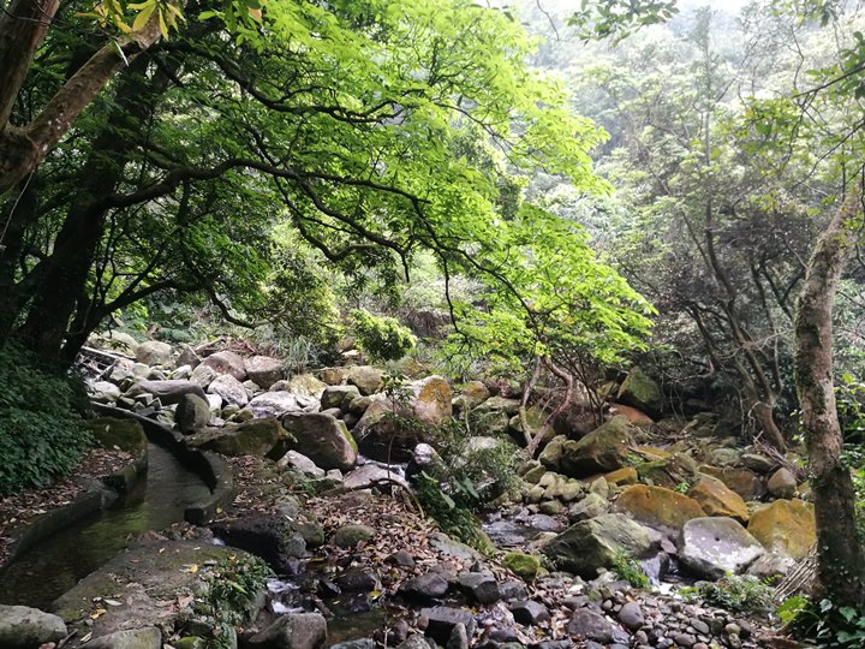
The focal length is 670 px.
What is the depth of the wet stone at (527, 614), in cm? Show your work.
Opposite edges: (511, 613), (548, 611)
Real size ≈ 22.1 cm
Apparent size = √((548 − 511)² + (613 − 611)²) = 37 px
Distance = focal length × real size ÷ apparent size = 670 × 22.1 ÷ 37 = 400.2 cm
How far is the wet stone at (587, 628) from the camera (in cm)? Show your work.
Opposite edges: (568, 621), (614, 632)
Real size ≈ 27.2 cm
Apparent size = √((614 − 568)² + (632 − 621)²) = 47 px
Distance = focal length × real size ÷ apparent size = 670 × 27.2 ÷ 47 = 387.7 cm
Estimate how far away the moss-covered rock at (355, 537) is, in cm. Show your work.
Opposite edges: (332, 539), (375, 533)
Real size ≈ 31.5 cm
Apparent size = √((375 − 332)² + (539 − 533)²) = 43 px
Distance = focal length × real size ÷ apparent size = 670 × 31.5 ÷ 43 = 490.8 cm
